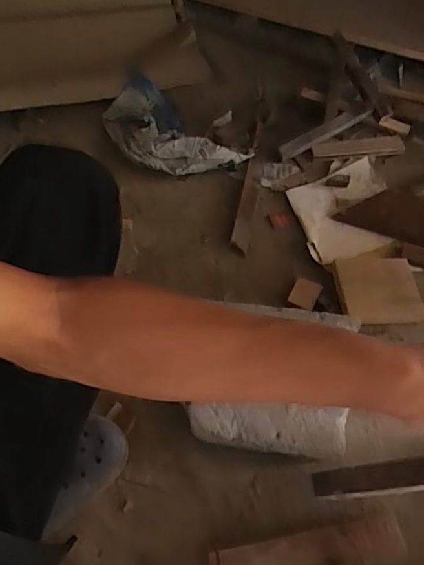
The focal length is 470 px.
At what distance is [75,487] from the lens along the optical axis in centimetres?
58.7

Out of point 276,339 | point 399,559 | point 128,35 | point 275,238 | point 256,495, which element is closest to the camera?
point 276,339

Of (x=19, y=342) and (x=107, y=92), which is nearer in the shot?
(x=19, y=342)

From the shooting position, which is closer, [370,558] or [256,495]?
[370,558]

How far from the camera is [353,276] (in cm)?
74.5

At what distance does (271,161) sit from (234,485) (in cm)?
57.4

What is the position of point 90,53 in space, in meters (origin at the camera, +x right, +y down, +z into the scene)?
(-0.244, -0.459, 0.926)

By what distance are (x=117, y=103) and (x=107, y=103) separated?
0.021 m

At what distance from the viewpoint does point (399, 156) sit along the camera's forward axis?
90.9cm

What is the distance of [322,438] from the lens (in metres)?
0.626

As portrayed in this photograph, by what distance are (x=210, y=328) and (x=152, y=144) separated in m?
0.631

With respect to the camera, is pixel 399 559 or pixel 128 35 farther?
pixel 128 35

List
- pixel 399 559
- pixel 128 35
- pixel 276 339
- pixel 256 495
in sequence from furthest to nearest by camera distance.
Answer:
1. pixel 128 35
2. pixel 256 495
3. pixel 399 559
4. pixel 276 339

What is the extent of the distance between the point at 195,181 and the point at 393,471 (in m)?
0.629

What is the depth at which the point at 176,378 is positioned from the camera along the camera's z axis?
320 mm

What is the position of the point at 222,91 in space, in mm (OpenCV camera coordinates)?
(23, -408, 997)

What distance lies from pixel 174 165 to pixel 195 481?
0.554 metres

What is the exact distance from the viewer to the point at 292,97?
94.3 cm

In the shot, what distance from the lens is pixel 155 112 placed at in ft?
3.202

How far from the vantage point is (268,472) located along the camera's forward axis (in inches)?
26.20

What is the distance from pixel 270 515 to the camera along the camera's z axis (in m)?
0.635

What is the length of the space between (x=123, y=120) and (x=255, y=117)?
269 millimetres

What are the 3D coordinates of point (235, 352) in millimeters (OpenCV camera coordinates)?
(15, 46, 313)
